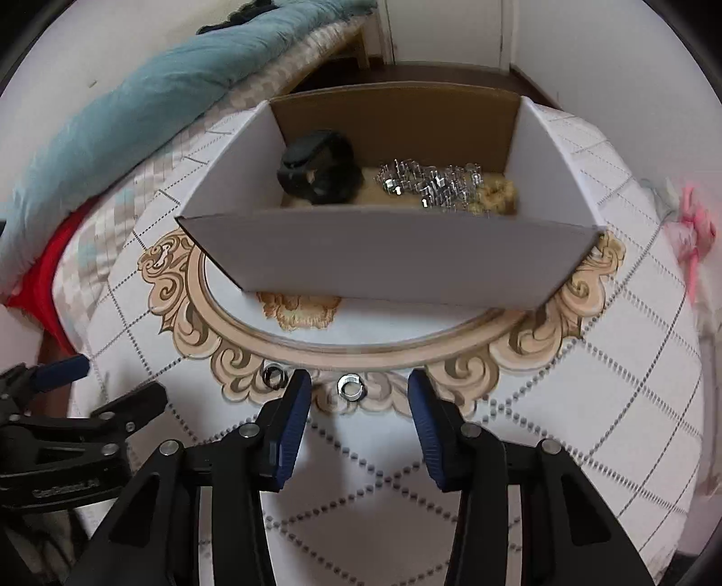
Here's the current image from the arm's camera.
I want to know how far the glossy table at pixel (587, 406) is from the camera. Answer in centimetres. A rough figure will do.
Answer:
I'd estimate 10 centimetres.
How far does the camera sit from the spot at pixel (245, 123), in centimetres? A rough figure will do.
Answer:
Its depth is about 13 centimetres.
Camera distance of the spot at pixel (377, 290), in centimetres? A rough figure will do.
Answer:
Close to 14 centimetres.
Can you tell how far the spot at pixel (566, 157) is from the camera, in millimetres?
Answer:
Roughly 86 millimetres from the viewpoint.
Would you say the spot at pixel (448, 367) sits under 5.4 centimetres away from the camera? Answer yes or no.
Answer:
no
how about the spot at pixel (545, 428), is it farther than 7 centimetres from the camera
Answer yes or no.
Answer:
yes
